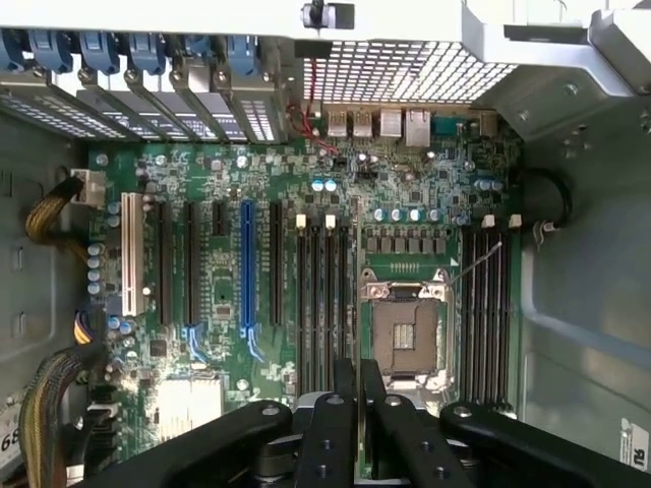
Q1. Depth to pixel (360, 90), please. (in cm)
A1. 23.9 cm.

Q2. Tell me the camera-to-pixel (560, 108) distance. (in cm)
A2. Its depth is about 20.3 cm.

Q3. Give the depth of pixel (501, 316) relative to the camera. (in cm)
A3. Close to 30.2 cm.

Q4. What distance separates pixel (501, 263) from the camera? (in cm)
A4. The camera is 30.3 cm from pixel (501, 263).

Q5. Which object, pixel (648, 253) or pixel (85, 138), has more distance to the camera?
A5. Pixel (85, 138) sits farther back.

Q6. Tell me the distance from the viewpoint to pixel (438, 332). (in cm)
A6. Depth: 30.3 cm.

